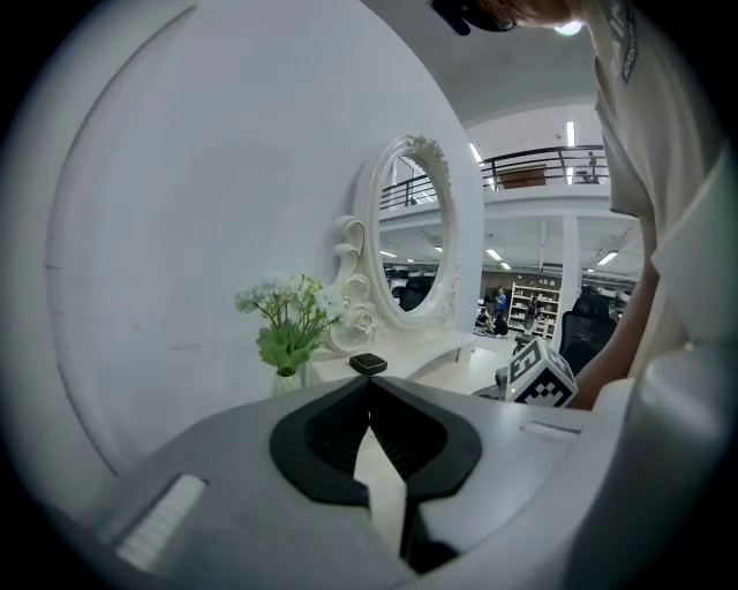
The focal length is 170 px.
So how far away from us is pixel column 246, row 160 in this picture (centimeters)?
Roughly 26.0 centimeters from the viewpoint.

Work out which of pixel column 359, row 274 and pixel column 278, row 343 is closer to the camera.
Pixel column 278, row 343, it seems.

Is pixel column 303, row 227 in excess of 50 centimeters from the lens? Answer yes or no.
no

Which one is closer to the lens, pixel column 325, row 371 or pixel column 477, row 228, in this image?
The nearer one is pixel column 325, row 371.

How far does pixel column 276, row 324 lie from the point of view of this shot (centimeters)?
Roughly 23.9 centimeters from the viewpoint.

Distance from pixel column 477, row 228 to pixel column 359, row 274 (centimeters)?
The distance is about 106.3 centimeters.

